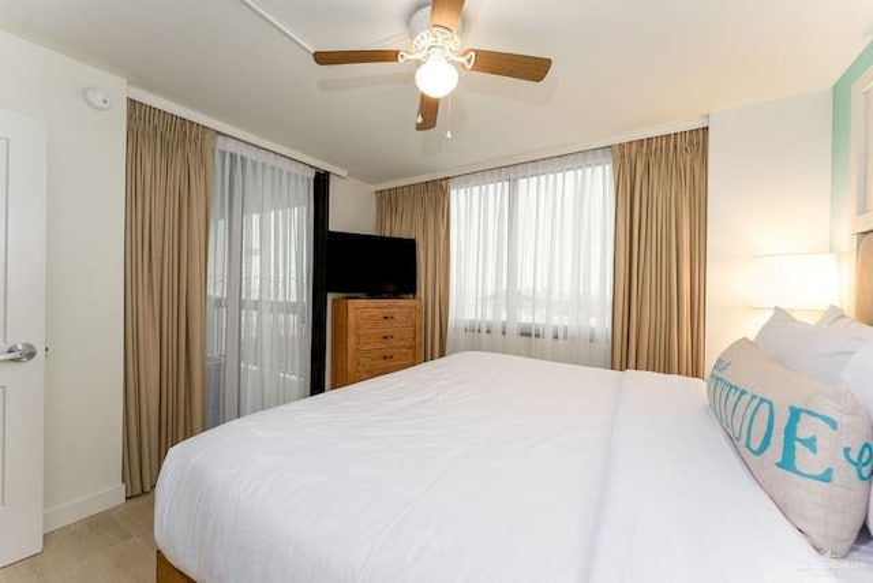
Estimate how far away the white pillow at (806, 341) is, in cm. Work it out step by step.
Opposite edges: (754, 341), (872, 335)
Physical size ≈ 35.5 cm
Size in the image = sqrt((872 - 754)^2 + (341 - 335)^2) = 118 px
Focal length ≈ 350 px
Distance = focal length * physical size / size in the image = 350 * 35.5 / 118 = 105.3 cm
